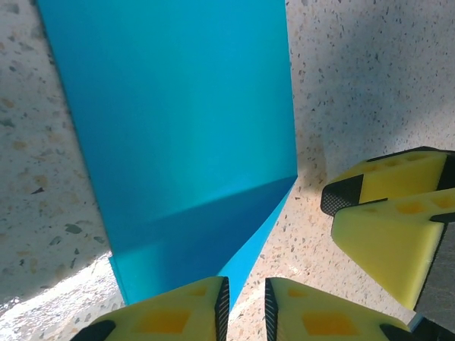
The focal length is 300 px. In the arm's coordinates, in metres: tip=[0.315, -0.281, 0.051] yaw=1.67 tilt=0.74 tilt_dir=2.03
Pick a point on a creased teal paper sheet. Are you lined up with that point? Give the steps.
Creased teal paper sheet: pixel (178, 87)
Spot straight below the gripper: (183, 245)
Gap right in the picture ≈ 0.000 m
Gap up in the picture ≈ 0.064 m
Picture right, in the arm's axes = (cos(yaw), sin(yaw)) = (cos(1.67), sin(1.67)) = (-0.099, 0.995)
Picture up, in the arm's axes = (-sin(yaw), cos(yaw)) = (-0.995, -0.099)
Move = gap right × picture right + gap up × picture up = 0.000 × (-0.099, 0.995) + 0.064 × (-0.995, -0.099) = (-0.064, -0.006) m
New position = tip + move = (0.315, -0.281) + (-0.064, -0.006) = (0.251, -0.287) m
Distance to move = √((-0.064)² + (-0.006)²) = 0.064 m
Lined up (within 0.02 m)? 0.064 ≥ 0.02, so no
